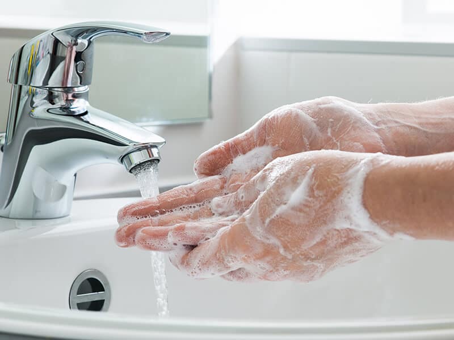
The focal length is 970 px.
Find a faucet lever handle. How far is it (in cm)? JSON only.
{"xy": [70, 53], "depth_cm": 71.4}
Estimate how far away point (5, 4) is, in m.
0.817
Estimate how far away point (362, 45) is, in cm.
90.5
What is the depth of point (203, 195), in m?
0.683
